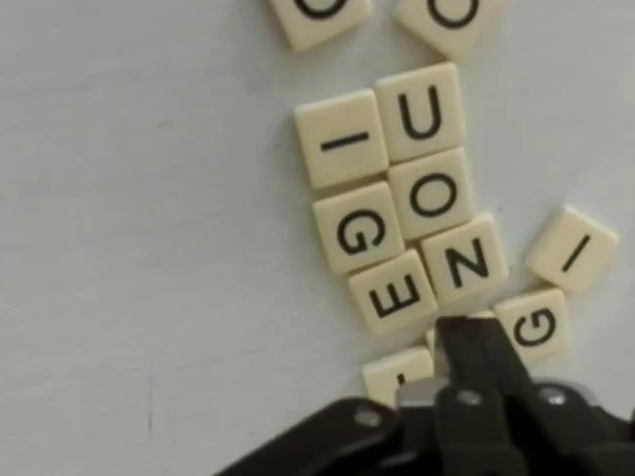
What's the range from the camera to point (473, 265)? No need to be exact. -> Around 7 in
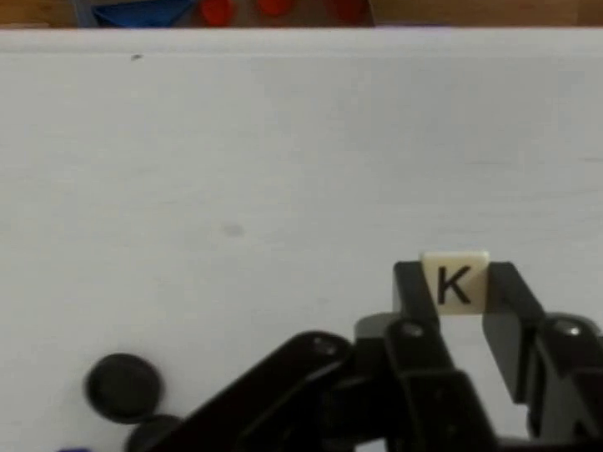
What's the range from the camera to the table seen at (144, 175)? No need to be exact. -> Around 9 in
